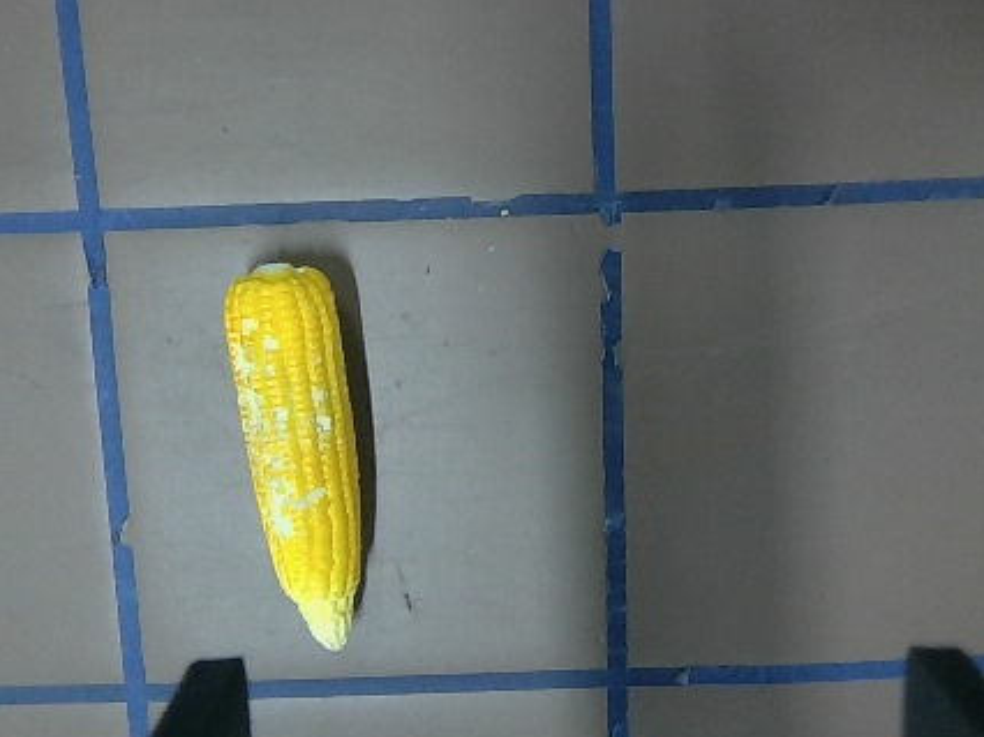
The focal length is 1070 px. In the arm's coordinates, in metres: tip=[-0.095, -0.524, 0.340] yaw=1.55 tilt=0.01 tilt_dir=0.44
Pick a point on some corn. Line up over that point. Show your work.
Corn: at (285, 350)
Where the gripper would land: (511, 325)
Offset right in the picture ≈ -0.098 m
Offset up in the picture ≈ -0.002 m
Picture right, in the arm's axes = (cos(yaw), sin(yaw)) = (cos(1.55), sin(1.55)) = (0.021, 1.000)
Picture up, in the arm's axes = (-sin(yaw), cos(yaw)) = (-1.000, 0.021)
Move = offset right · picture right + offset up · picture up = -0.098 · (0.021, 1.000) + (-0.002) · (-1.000, 0.021) = (0.000, -0.098) m
Goal = tip + move = (-0.095, -0.524) + (0.000, -0.098) = (-0.095, -0.622) m
Distance to move = √(0.000² + (-0.098)²) = 0.098 m
Lined up before moving (within 0.02 m)? 0.098 ≥ 0.02, so no
